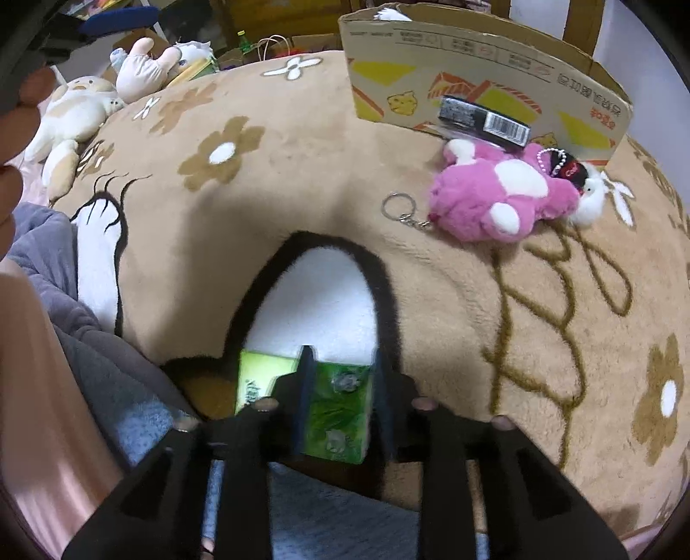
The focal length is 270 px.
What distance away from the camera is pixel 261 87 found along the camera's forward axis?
0.290 m

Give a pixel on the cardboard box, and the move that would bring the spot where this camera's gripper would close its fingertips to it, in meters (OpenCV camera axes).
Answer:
(475, 85), offset (0.096, -0.185, 0.008)

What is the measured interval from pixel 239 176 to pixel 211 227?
0.183ft

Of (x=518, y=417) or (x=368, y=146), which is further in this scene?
(x=368, y=146)

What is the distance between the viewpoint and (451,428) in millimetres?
66

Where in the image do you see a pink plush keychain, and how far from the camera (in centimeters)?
[500,202], 12.2 centimeters

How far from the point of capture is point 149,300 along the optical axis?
19.2cm

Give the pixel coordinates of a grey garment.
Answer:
(65, 279)

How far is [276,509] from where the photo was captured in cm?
10.5

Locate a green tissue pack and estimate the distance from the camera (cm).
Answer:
(341, 413), 11.8 cm

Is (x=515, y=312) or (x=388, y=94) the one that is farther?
(x=388, y=94)

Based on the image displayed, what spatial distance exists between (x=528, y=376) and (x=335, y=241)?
15.3 centimetres

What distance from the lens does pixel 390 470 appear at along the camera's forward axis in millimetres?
125

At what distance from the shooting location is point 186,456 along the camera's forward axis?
5.2 cm

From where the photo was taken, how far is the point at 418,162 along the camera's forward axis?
0.193 m

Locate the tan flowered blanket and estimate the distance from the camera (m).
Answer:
(301,172), 0.207 m

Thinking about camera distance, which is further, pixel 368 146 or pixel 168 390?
pixel 368 146

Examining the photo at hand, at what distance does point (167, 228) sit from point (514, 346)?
11.90 inches

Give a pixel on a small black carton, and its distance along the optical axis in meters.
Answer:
(482, 119), 0.130 meters

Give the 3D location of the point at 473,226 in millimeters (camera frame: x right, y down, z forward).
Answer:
(69, -32, 129)

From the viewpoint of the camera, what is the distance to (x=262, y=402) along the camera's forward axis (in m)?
0.081

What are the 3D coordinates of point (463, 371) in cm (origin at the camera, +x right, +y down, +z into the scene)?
(6.9, 4.9, 13.7)

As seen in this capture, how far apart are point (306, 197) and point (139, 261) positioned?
0.600 ft
